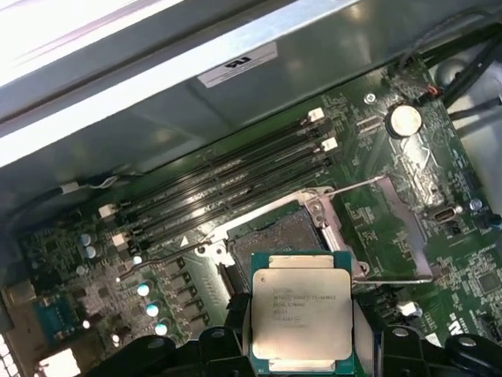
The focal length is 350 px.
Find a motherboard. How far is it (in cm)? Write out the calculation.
Location: (362, 170)
Opposite edges: (46, 221), (490, 212)
Span in pixels = sqrt((490 - 46)^2 + (221 - 212)^2) = 444 px
True span ≈ 30.3 cm
Distance from the camera = focal length * true span / span in pixels = 350 * 30.3 / 444 = 23.9 cm
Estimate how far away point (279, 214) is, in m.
0.235
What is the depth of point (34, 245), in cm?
24.0
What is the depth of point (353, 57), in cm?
18.8
